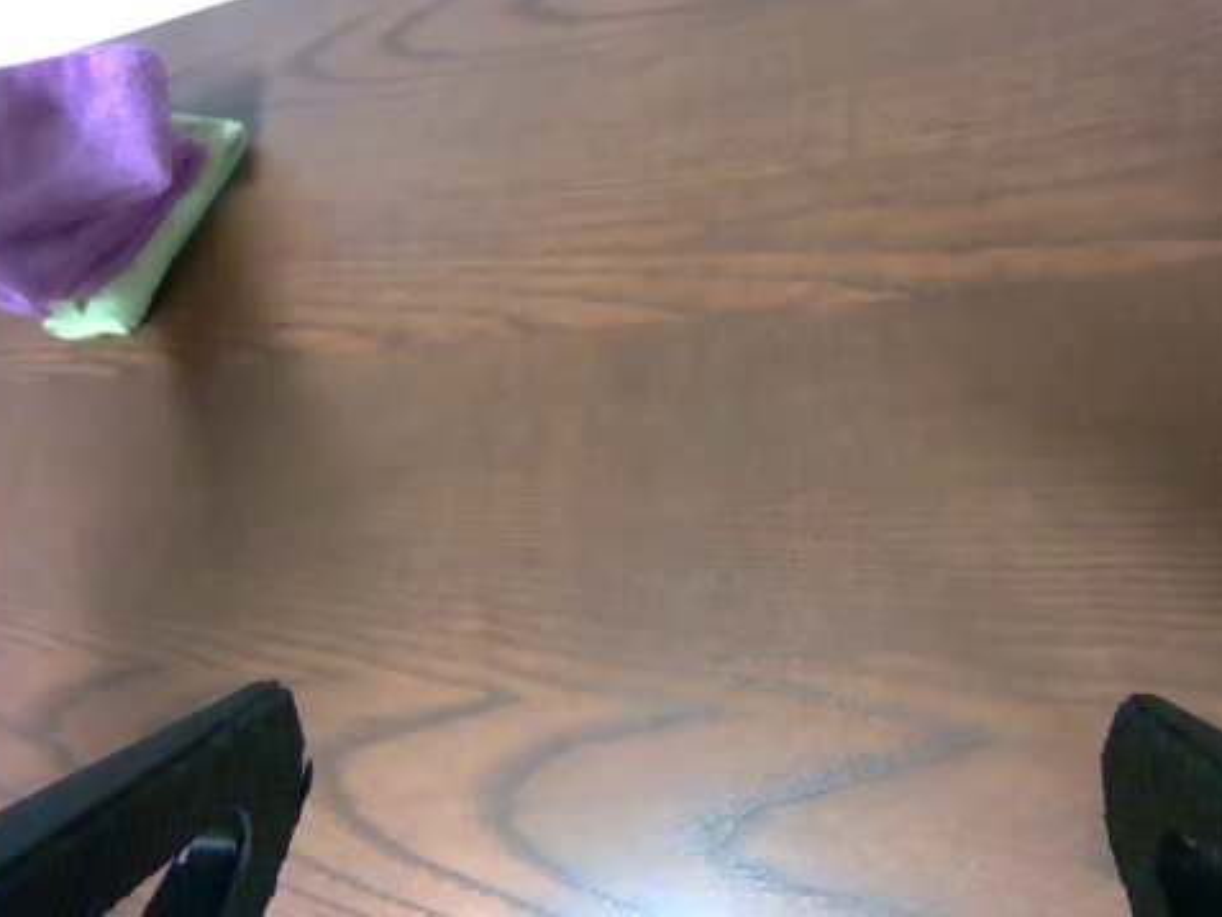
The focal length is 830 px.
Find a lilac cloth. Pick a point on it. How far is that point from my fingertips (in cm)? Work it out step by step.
Where the fingertips would meet: at (695, 757), depth: about 9.5 cm
Lilac cloth: at (65, 162), depth: about 52.7 cm
Forward = object depth - fingertip depth = 52.7 - 9.5 = 43.2 cm
Right of the fingertips: about -40.4 cm
Down from the fingertips: about -22.0 cm
Straight-line distance = sqrt(forward^2 + right^2 + down^2) = sqrt(43.2^2 + (-40.4)^2 + (-22.0)^2) = 63.1 cm
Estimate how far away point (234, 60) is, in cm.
63.7
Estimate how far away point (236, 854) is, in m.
0.083
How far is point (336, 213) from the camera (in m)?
0.521
